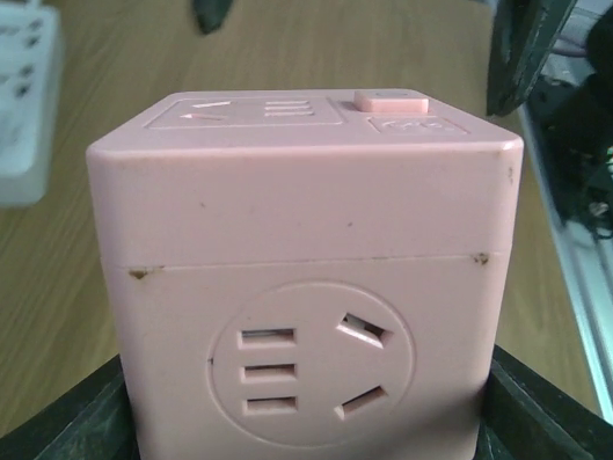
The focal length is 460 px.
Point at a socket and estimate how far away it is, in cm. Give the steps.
Location: (306, 265)
Endpoints: (107, 287), (504, 281)
Apparent span = √((504 − 107)² + (287 − 281)²) = 397 px
True span ≈ 5.7 cm
Depth = focal length × true span / apparent span = 460 × 5.7 / 397 = 6.6 cm
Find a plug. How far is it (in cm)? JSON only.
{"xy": [0, 121], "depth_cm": 27.5}
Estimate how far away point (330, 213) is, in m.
0.06
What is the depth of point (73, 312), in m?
0.25
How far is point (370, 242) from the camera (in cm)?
6.3
